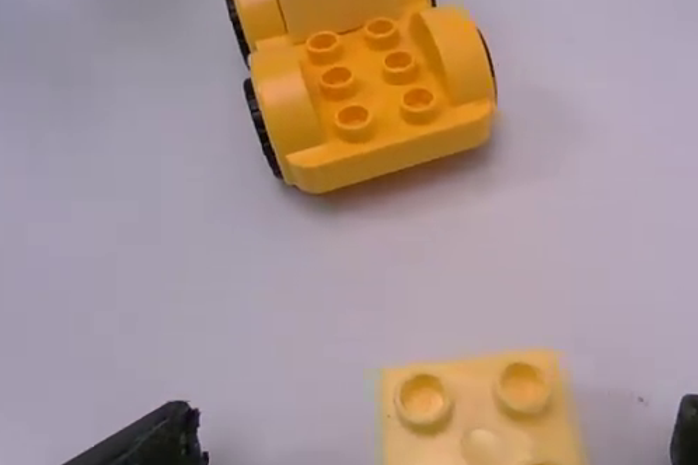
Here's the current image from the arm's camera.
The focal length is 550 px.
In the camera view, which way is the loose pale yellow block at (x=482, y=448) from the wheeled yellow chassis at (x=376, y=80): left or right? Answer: right
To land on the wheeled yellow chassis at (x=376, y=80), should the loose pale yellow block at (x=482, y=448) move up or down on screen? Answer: up
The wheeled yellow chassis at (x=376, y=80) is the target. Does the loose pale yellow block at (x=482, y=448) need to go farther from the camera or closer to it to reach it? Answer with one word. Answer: farther
